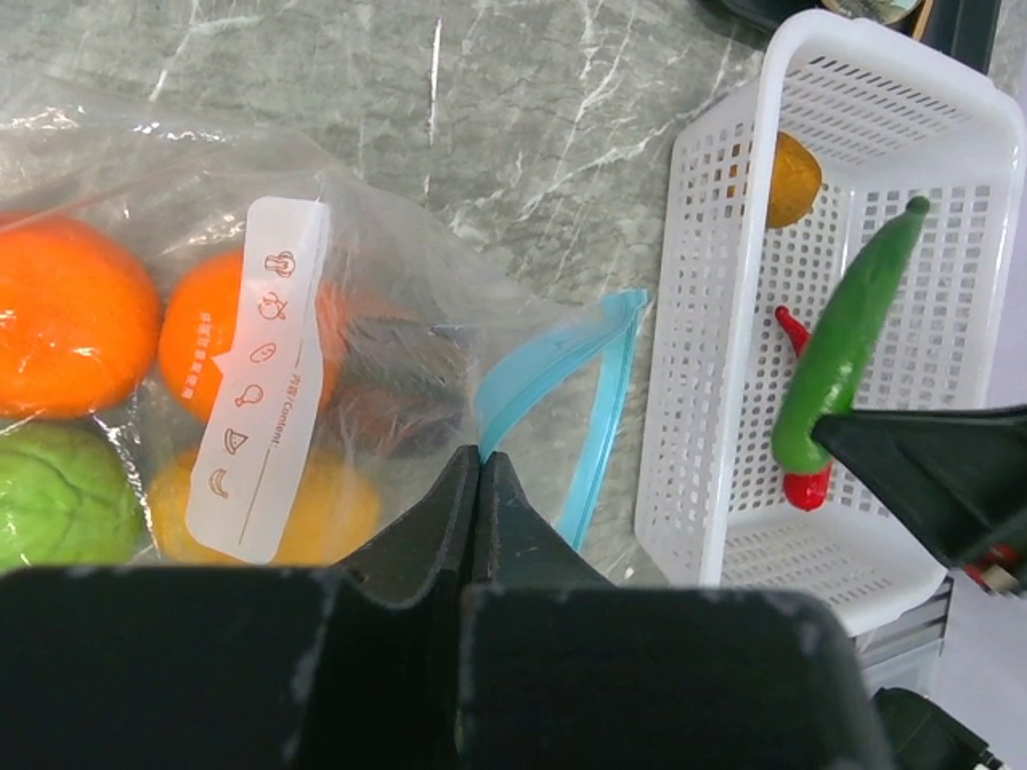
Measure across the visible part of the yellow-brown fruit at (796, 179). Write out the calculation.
Actual size ~ 5.0 cm
Opposite edges: (791, 225), (801, 144)
Size in pixels = sqrt((801 - 791)**2 + (225 - 144)**2) = 82 px
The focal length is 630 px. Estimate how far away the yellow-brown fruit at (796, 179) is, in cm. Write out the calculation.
Distance from the camera = focal length * actual size / size in pixels = 630 * 5.0 / 82 = 38.4 cm
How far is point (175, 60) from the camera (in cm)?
26.2
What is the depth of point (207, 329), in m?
0.223
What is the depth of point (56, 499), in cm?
21.9
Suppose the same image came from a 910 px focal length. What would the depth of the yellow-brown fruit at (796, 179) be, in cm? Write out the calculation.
Distance from the camera = focal length * actual size / size in pixels = 910 * 5.0 / 82 = 55.5 cm
